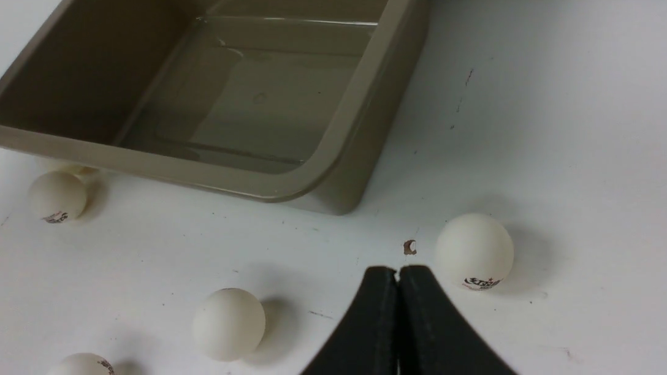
1. Where along the depth axis is the table tennis ball seen at (474, 250), counting from the camera?
27.6 cm
2. How wide do my fingers need to spread to hold the table tennis ball seen at (474, 250)?
3.9 cm
